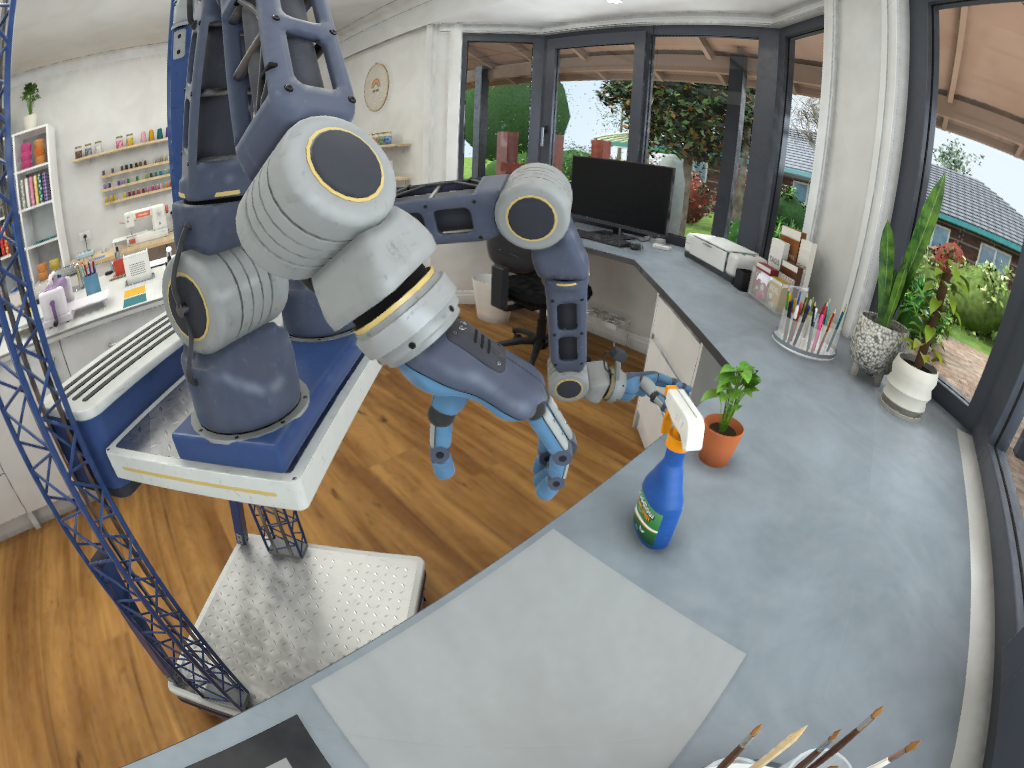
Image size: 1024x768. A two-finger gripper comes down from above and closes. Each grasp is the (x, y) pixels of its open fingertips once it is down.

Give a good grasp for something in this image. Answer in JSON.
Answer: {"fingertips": [[662, 436], [707, 427]]}

